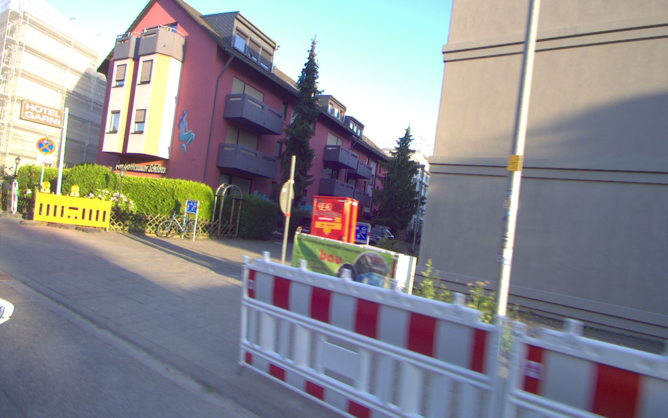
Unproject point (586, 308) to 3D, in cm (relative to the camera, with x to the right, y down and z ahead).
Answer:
(527, 183, 721)

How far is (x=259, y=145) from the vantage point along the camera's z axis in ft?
74.4

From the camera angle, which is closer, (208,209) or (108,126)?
(208,209)

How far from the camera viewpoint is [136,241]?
448 inches

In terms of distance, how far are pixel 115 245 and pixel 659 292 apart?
13.1 m

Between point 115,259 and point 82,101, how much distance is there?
31.9 meters

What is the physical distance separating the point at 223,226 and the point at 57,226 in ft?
19.2

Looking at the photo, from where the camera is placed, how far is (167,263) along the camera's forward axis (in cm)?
822

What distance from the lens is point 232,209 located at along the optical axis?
54.4 feet

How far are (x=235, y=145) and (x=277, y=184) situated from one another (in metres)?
5.91

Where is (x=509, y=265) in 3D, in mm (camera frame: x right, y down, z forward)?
(2244, 586, 4437)

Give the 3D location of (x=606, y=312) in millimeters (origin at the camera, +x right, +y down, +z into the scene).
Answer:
(5543, 1840, 7010)

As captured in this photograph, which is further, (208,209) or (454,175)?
(208,209)

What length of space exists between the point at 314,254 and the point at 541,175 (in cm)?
560

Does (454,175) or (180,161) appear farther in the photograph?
(180,161)

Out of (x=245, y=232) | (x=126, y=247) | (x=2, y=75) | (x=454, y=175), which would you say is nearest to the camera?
(x=454, y=175)

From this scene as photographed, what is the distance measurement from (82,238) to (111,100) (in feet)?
48.2

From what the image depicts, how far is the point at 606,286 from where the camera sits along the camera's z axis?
714 centimetres

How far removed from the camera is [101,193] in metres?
13.2

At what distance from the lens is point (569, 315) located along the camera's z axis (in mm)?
7354

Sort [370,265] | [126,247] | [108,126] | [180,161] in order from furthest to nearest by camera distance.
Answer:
1. [108,126]
2. [180,161]
3. [126,247]
4. [370,265]

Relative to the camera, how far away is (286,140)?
2318cm

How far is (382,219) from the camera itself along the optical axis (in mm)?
34774
